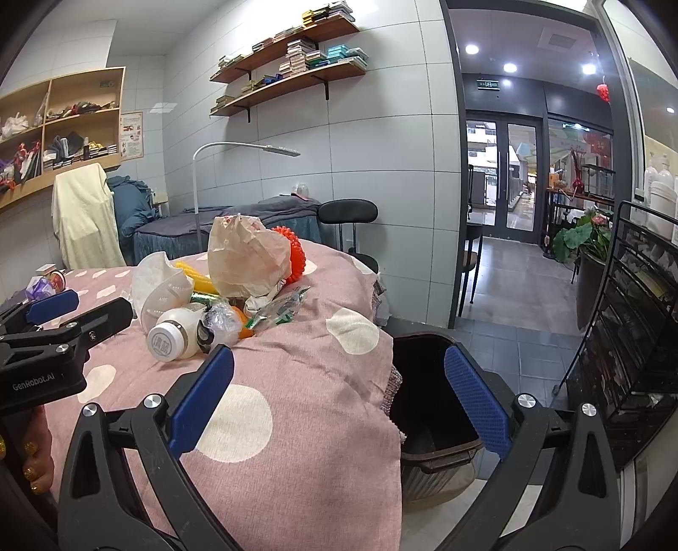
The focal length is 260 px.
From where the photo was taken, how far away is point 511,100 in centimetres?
269.2

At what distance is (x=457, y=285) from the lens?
1.297 metres

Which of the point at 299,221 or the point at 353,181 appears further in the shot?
the point at 353,181

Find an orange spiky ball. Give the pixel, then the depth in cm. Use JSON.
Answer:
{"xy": [294, 254], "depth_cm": 36.8}

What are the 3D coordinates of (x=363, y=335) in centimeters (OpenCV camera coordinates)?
(2.7, 6.9, 29.1)

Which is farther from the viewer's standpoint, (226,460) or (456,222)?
(456,222)

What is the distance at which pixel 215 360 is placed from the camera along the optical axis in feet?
0.304

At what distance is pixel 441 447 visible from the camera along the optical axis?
19.71 inches

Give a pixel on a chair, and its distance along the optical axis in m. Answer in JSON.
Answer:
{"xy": [348, 211], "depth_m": 1.345}

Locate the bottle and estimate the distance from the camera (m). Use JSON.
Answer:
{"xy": [173, 335], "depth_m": 0.217}

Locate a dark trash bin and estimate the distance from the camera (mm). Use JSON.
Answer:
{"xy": [431, 398], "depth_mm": 577}

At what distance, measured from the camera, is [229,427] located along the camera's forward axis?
0.150 meters

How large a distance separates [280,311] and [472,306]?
6.417ft

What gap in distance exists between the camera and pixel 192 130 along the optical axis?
1.940 meters

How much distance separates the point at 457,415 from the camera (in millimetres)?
445

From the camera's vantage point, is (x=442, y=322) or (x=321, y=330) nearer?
(x=321, y=330)

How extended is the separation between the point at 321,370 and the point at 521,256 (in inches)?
144.89

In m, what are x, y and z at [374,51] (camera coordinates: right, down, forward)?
(0.186, -1.200, 1.016)

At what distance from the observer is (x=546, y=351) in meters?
1.071

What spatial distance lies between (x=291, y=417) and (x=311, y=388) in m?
0.035

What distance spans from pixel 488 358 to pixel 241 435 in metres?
1.325
